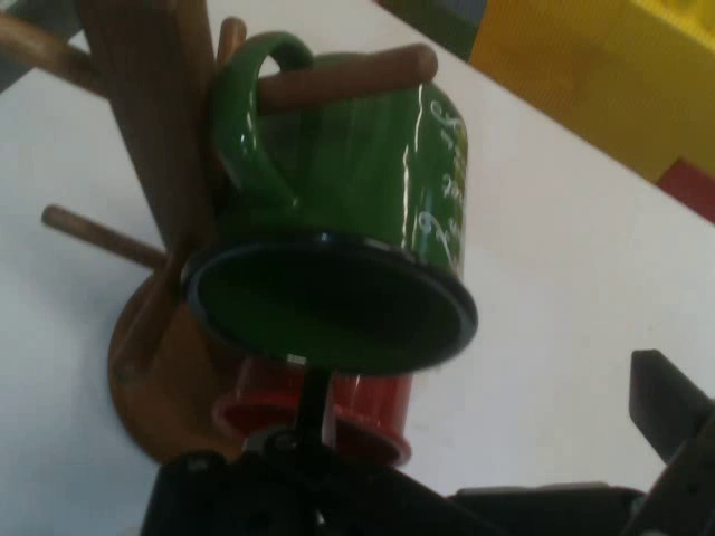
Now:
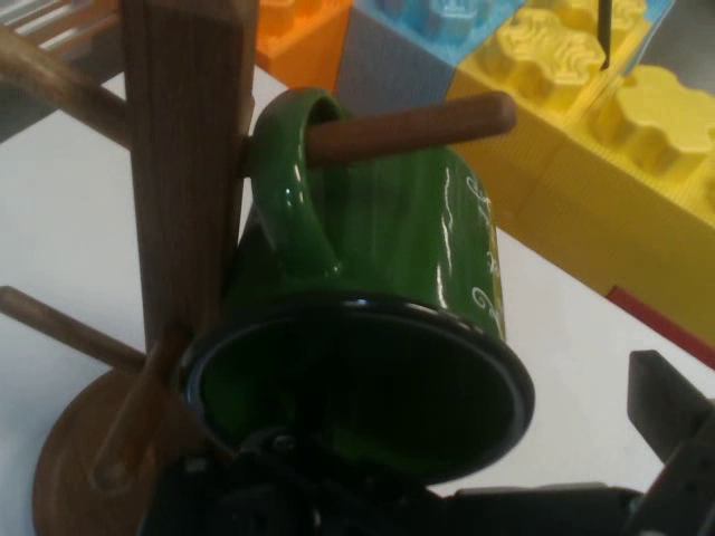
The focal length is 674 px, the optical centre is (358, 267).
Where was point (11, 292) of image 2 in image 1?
[56, 210]
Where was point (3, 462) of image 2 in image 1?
[82, 344]
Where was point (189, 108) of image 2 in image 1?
[148, 76]
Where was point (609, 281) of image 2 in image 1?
[672, 155]
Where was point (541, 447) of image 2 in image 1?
[563, 326]
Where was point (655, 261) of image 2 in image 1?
out of view
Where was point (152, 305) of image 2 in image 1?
[164, 225]
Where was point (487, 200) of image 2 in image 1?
[454, 120]
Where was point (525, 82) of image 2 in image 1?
out of view
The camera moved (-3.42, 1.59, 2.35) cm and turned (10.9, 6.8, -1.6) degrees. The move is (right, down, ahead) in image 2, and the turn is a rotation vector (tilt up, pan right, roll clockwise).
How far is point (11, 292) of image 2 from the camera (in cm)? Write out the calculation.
In image 1: (56, 210)
Lens distortion: small
With the camera's turn undone = (56, 210) rotated by (-10.9, -6.8, 1.6) degrees = (-46, 329)
Disparity in x = -46 - 11 = -57 px
Pixels from centre = -46 - 358 = -404 px
Depth = (focal length × move right - pixels from centre × move ahead) / disparity = (674 × (-3.42) - (-404) × 2.35) / (-57) = (-2305.08 - (-949.4)) / (-57) = -1355.68 / (-57) = 23.8 cm
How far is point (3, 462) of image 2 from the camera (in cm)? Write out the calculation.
In image 1: (82, 344)
Lens distortion: small
With the camera's turn undone = (82, 344) rotated by (-10.9, -6.8, 1.6) degrees = (-35, 478)
Disparity in x = -35 - 3 = -38 px
Pixels from centre = -35 - 358 = -393 px
Depth = (focal length × move right - pixels from centre × move ahead) / disparity = (674 × (-3.42) - (-393) × 2.35) / (-38) = (-2305.08 - (-923.55)) / (-38) = -1381.53 / (-38) = 36.4 cm
